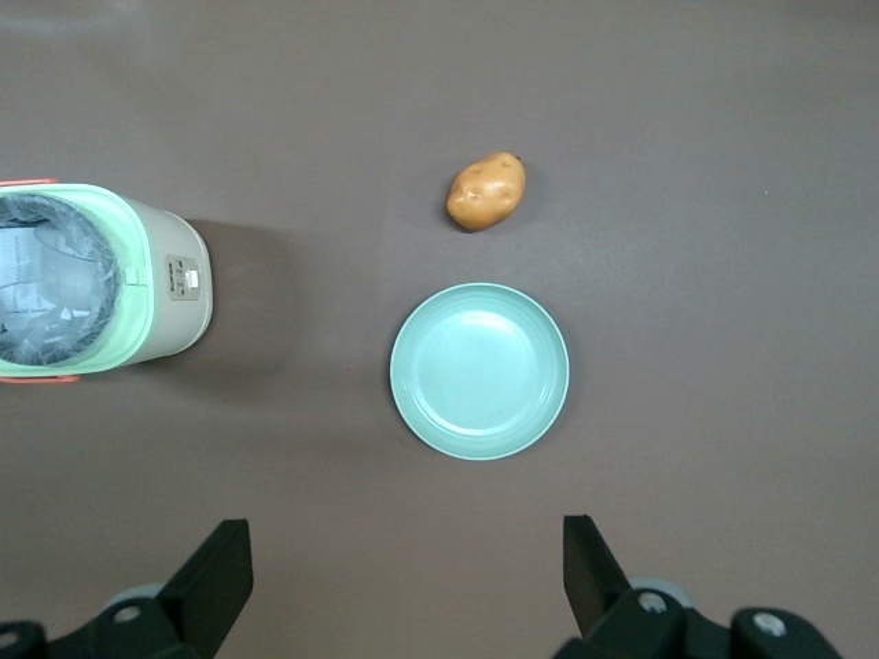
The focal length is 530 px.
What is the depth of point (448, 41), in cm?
59.0
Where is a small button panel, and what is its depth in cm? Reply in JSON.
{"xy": [183, 280], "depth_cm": 51.0}
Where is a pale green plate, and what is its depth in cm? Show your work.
Location: (481, 370)
Opposite edges: (390, 372), (569, 372)
Size in pixels = 569 − 390 = 179 px
Physical size ≈ 19.9 cm
Depth = focal length × physical size / size in pixels = 530 × 19.9 / 179 = 58.9 cm
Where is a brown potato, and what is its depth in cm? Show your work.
Location: (486, 191)
Opposite edges: (448, 213), (525, 171)
Size in pixels = √((525 − 448)² + (213 − 171)²) = 88 px
Physical size ≈ 9.2 cm
Depth = focal length × physical size / size in pixels = 530 × 9.2 / 88 = 55.4 cm
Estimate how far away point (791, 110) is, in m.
0.593
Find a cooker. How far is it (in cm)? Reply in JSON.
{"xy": [105, 283], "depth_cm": 42.8}
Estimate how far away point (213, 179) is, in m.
0.600
